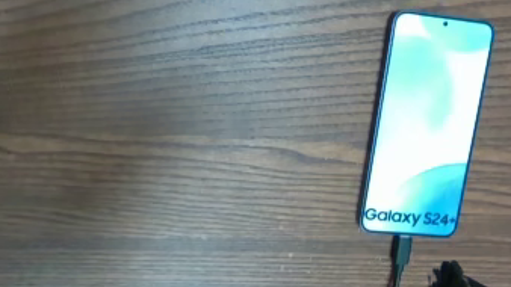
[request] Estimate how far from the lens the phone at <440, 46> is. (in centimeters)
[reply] about 33.7 cm
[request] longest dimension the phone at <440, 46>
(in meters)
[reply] about 0.154 m
